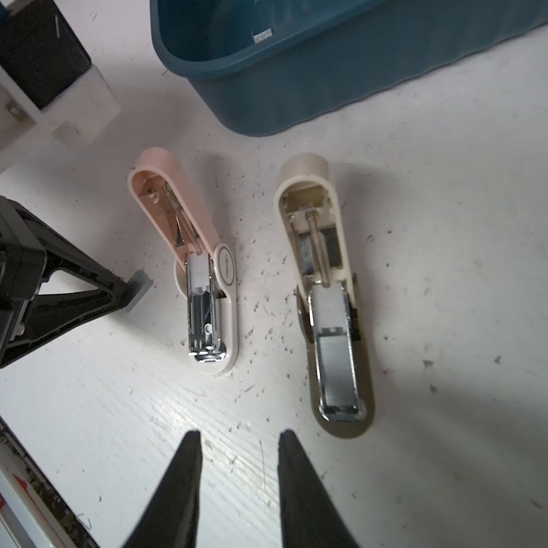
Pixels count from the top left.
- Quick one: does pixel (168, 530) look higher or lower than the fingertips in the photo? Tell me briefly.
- In the photo, pixel (168, 530) appears lower than the fingertips.
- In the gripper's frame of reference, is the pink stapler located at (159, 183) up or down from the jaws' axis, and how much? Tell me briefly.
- Around 5.7 cm up, I think.
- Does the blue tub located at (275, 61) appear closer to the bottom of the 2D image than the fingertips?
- No.
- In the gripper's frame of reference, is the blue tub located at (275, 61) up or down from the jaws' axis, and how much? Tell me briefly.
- Around 10.3 cm up, I think.
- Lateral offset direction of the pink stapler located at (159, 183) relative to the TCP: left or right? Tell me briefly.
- Left!
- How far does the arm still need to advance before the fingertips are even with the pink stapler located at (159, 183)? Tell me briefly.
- 8.0 cm.
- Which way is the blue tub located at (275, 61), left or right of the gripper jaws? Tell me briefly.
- Hmm, right.
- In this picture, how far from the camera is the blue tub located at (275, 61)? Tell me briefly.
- Maybe 13.9 cm.
